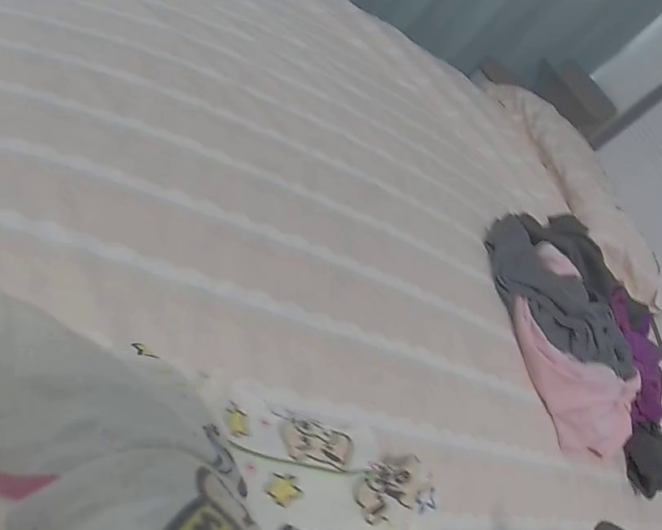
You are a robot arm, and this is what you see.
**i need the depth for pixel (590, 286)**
approx. 67.5 centimetres

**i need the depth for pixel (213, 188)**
approx. 37.8 centimetres

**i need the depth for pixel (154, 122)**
approx. 39.1 centimetres

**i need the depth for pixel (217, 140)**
approx. 42.4 centimetres

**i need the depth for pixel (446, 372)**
approx. 42.3 centimetres

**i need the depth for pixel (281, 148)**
approx. 47.9 centimetres

